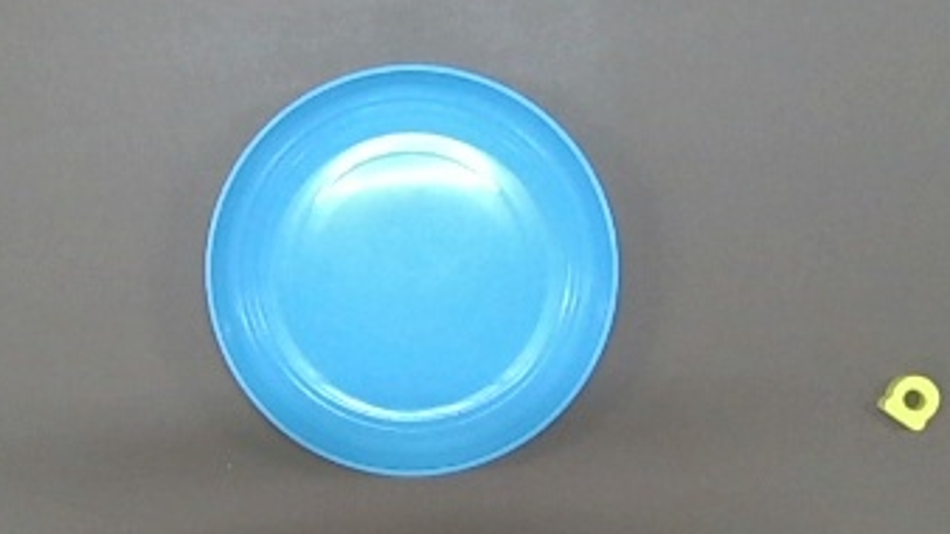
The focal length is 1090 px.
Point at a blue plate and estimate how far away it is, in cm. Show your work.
Pixel: (414, 243)
Edge pixels: (206, 269), (616, 269)
Apparent size = 616 - 206 = 410 px
Real size ≈ 19.8 cm
Depth = focal length · real size / apparent size = 1090 · 19.8 / 410 = 52.6 cm
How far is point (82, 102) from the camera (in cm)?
54.1
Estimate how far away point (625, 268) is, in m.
0.546
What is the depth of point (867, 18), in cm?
53.3
